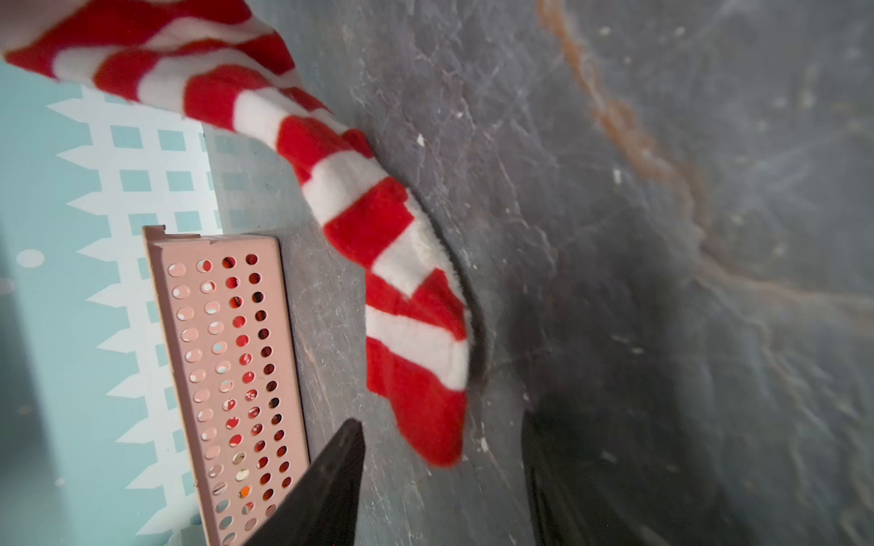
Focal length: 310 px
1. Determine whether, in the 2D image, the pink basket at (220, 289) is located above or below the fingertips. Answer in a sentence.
The pink basket at (220, 289) appears above the fingertips in the 2D image.
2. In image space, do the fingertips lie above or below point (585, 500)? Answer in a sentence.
The fingertips appear above point (585, 500) in the image.
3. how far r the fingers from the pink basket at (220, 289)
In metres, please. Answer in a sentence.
I estimate 0.216 metres.
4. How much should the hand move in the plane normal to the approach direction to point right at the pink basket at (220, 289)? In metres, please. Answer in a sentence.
Go 0.166 metres to the left and 0.030 metres down.
